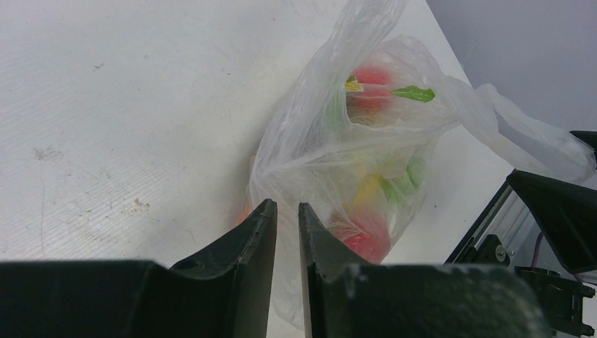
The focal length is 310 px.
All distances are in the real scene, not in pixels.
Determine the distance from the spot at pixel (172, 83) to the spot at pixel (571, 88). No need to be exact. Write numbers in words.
sixty-three centimetres

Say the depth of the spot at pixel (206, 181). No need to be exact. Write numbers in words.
thirty-five centimetres

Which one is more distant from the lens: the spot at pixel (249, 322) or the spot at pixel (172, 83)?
the spot at pixel (172, 83)

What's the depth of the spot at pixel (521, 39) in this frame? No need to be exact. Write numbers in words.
fifty-two centimetres

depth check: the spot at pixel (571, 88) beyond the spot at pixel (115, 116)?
yes

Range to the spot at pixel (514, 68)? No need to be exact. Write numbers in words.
fifty-five centimetres

